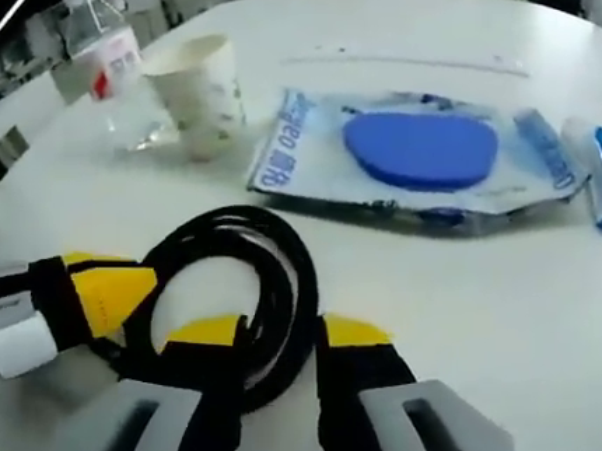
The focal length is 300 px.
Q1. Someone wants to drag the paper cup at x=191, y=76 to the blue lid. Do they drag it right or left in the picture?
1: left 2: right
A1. 2

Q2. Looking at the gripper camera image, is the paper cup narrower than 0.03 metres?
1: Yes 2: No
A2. 2

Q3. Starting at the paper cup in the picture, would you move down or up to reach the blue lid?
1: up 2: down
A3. 2

